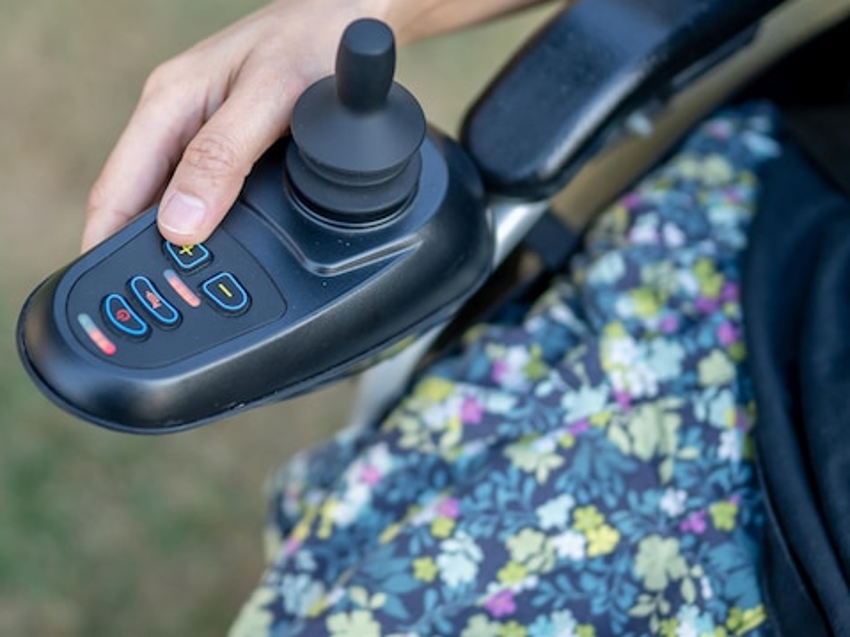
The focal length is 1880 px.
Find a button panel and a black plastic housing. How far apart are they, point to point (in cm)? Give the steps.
Button panel: at (171, 298), depth: about 60.5 cm
Black plastic housing: at (309, 286), depth: about 60.7 cm
Difference across the image: about 4.5 cm
Depth difference = 60.7 - 60.5 = 0.2 cm
Distance = sqrt(difference across the image^2 + depth difference^2) = sqrt(4.5^2 + 0.2^2) = 4.5 cm
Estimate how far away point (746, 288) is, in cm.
68.9
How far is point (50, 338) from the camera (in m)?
0.60
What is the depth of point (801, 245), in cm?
70.2
